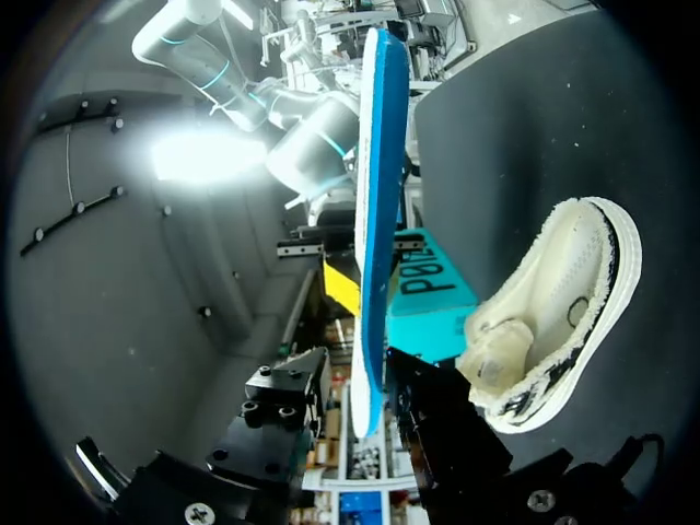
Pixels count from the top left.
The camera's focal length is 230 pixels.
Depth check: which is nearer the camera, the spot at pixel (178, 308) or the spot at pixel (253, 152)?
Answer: the spot at pixel (178, 308)
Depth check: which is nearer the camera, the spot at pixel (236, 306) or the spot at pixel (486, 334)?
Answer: the spot at pixel (486, 334)
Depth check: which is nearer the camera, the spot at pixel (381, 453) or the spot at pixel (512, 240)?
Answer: the spot at pixel (512, 240)
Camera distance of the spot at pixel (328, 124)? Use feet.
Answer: ~0.9 feet
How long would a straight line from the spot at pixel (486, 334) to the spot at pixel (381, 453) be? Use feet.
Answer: ~7.6 feet
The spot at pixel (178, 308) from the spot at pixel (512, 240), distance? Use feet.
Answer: ~9.8 feet
